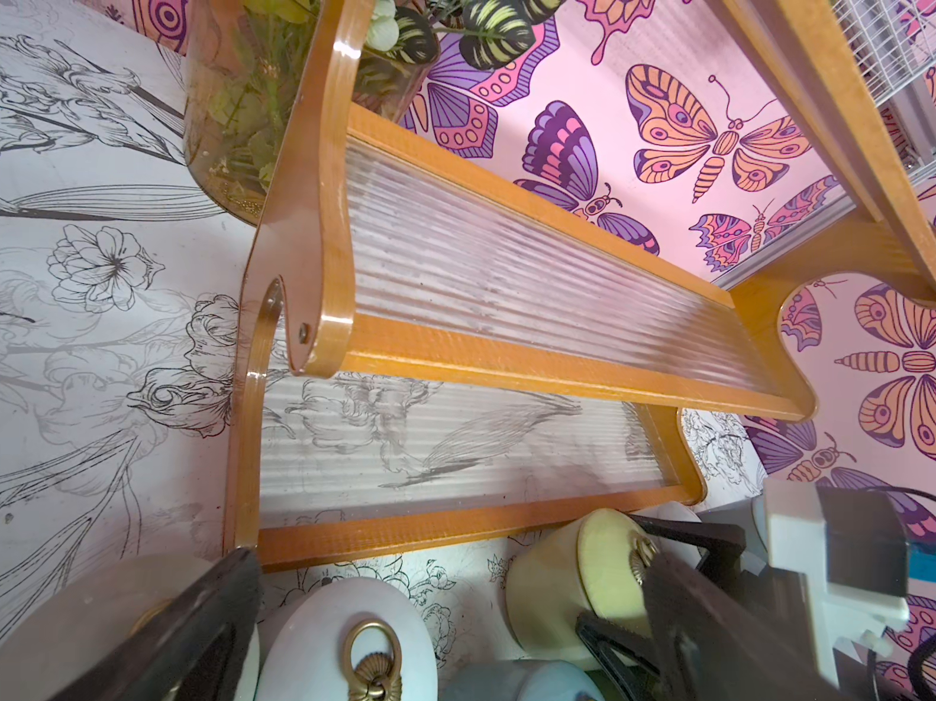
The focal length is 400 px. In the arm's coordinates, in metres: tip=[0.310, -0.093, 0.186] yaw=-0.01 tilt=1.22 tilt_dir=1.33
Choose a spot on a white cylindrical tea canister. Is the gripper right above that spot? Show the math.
White cylindrical tea canister: at (348, 638)
Where the gripper would land: (327, 619)
Offset right in the image: about 0.007 m
Offset up in the image: about -0.006 m
Image right, in the arm's axes = (cos(yaw), sin(yaw)) = (cos(-0.01), sin(-0.01)) = (1.000, -0.010)
Image up, in the arm's axes = (-sin(yaw), cos(yaw)) = (0.010, 1.000)
Move = offset right * image right + offset up * image up = 0.007 * (1.000, -0.010) + (-0.006) * (0.010, 1.000) = (0.007, -0.006) m
Goal = tip + move = (0.310, -0.093) + (0.007, -0.006) = (0.317, -0.099) m
Length of the move = sqrt(0.007^2 + (-0.006)^2) = 0.009 m
Lined up (within 0.02 m)? 0.009 < 0.02, so yes
